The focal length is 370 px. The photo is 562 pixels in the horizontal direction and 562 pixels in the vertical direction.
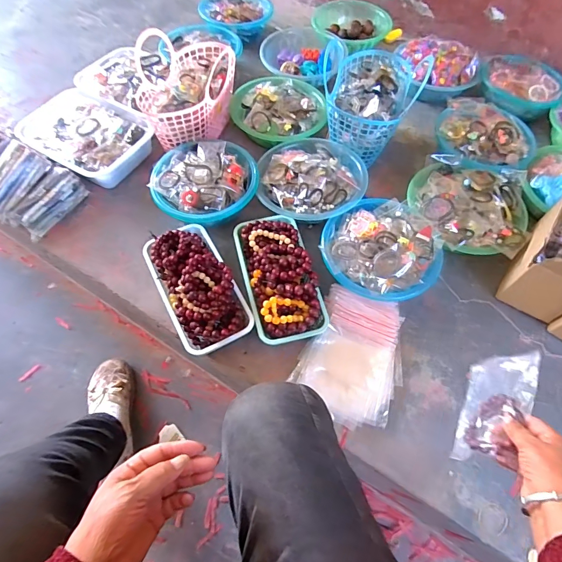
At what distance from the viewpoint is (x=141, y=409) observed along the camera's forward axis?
0.83 meters

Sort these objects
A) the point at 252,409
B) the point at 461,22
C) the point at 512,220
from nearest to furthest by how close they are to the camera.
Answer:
the point at 252,409, the point at 512,220, the point at 461,22

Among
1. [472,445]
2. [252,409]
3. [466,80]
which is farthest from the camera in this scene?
[466,80]

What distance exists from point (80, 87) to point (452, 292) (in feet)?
3.23

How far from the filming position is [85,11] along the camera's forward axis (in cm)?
124.6

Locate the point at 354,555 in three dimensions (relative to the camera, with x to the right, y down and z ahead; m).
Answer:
(0.069, 0.259, 0.349)

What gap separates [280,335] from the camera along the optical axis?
65.0 centimetres

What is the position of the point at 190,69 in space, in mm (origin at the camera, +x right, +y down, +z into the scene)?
(-207, -486, 848)

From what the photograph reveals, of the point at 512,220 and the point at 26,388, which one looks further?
the point at 26,388

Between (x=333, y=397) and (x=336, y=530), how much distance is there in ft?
0.90

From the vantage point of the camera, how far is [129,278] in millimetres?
734

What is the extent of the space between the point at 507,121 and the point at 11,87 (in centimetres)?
129.8

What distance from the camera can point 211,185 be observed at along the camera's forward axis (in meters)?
0.76

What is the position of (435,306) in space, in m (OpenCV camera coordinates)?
(0.303, 0.049, 0.724)

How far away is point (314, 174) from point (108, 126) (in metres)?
0.49

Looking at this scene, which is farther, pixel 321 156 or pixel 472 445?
pixel 321 156

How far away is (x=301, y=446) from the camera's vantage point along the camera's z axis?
1.290 ft

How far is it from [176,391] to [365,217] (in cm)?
56.1

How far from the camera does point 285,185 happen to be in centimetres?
79.2

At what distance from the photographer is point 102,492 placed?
0.33m

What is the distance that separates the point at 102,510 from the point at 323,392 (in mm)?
387

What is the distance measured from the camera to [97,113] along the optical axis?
0.85 meters

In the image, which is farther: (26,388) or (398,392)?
(26,388)
